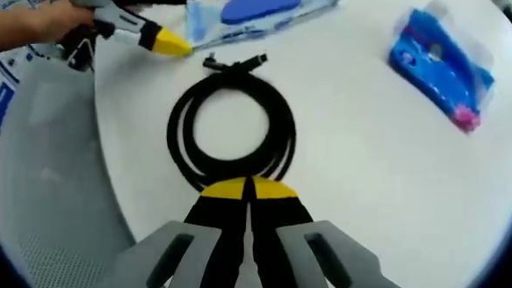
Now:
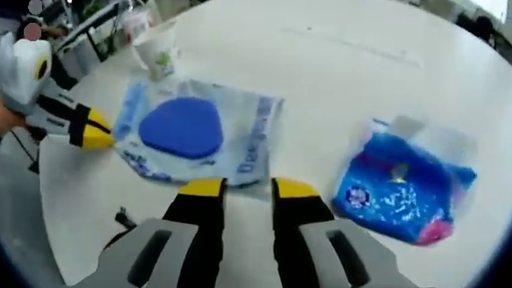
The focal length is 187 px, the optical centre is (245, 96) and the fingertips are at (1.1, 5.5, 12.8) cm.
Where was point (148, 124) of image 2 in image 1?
[233, 5]
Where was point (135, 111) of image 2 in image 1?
[215, 6]
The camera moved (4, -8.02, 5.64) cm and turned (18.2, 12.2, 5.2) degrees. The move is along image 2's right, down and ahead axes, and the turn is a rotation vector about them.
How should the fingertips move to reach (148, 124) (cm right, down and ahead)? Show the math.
Match in image 1: (233, 5)
Lens distortion: too large to triangulate
Estimated depth ≈ 20.4 cm
Right of the camera ≈ -11.8 cm
Down from the camera ≈ 3.4 cm
Offset = (right, down, depth) - fingertips = (-11.8, 3.4, 20.4) - (1.1, 5.5, 12.8) = (-12.9, -2.1, 7.6) cm
Would closing now pinch that exact spot? no
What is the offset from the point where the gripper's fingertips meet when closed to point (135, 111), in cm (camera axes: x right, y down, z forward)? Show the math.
Match in image 1: (215, 6)
Lens distortion: too large to triangulate
Estimated depth ≈ 22.4 cm
Right of the camera ≈ -15.1 cm
Down from the camera ≈ 2.1 cm
Offset = (right, down, depth) - fingertips = (-15.1, 2.1, 22.4) - (1.1, 5.5, 12.8) = (-16.2, -3.4, 9.6) cm
Would closing now pinch that exact spot? no
